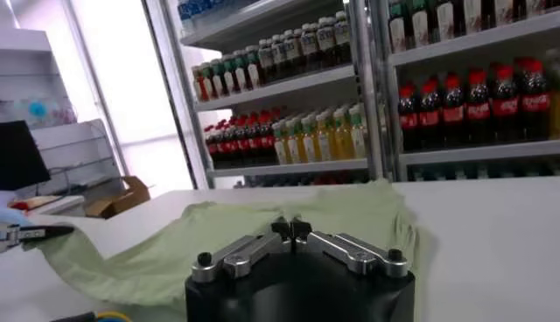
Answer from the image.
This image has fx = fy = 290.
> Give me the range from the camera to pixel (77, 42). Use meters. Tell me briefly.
Approximately 2.8 meters.
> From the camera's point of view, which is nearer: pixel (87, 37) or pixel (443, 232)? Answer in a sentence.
Pixel (443, 232) is nearer the lens.
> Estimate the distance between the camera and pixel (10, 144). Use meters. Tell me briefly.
Roughly 1.4 meters.
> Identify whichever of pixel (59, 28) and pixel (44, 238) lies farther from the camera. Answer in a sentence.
The more distant is pixel (59, 28).
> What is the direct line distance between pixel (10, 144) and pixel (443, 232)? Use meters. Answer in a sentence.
I get 1.9 meters.
